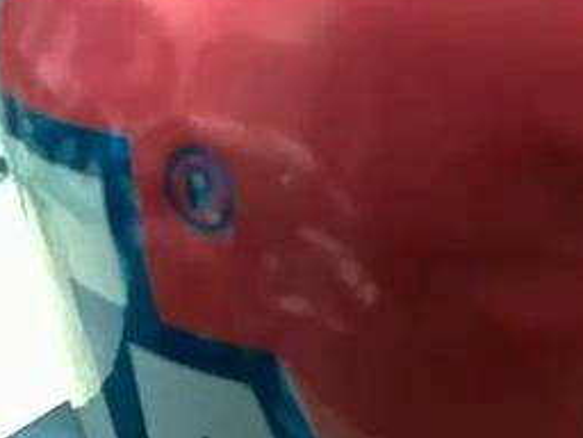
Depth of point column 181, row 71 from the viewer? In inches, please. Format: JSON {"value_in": 2.0}
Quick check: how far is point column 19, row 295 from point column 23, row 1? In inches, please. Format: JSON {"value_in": 16.5}
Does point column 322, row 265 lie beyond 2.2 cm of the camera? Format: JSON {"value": true}
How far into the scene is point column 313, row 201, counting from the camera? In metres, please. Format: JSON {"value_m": 0.049}
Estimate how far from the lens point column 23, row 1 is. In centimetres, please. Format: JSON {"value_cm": 5.9}
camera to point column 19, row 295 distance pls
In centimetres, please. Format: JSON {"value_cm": 45.1}
